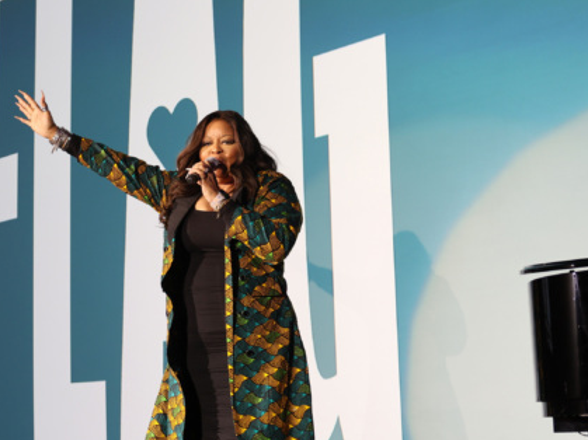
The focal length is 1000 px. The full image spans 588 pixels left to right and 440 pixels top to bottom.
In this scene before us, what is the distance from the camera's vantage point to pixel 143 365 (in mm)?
4248

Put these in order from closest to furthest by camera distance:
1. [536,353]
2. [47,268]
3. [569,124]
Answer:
[536,353], [569,124], [47,268]

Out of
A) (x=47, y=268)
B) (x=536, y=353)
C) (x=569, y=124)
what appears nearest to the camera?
(x=536, y=353)

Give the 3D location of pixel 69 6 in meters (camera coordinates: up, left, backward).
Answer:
(1.05, 1.10, -4.86)

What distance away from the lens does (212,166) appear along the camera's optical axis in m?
2.23

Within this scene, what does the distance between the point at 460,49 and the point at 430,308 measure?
0.90 meters

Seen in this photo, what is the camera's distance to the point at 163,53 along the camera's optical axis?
4.41 meters

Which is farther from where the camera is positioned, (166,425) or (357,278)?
(357,278)

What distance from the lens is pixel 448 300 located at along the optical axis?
11.3 ft

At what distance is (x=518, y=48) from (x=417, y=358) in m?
1.09

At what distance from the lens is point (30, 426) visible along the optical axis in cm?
470

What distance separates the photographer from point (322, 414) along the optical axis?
365cm

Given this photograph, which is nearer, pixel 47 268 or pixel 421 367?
pixel 421 367

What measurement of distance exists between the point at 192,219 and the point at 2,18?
3350 millimetres

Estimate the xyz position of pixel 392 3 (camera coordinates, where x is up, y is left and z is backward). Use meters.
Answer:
(0.79, -0.35, -3.74)

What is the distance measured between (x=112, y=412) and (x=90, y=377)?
222mm

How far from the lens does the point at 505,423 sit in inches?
129

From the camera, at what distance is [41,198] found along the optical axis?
483 centimetres

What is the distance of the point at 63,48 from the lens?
4.86 meters

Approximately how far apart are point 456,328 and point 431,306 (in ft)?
0.39

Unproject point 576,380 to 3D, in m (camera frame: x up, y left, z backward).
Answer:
(-0.31, -0.53, -1.94)

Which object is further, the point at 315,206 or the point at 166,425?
the point at 315,206

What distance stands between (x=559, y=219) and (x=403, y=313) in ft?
2.03
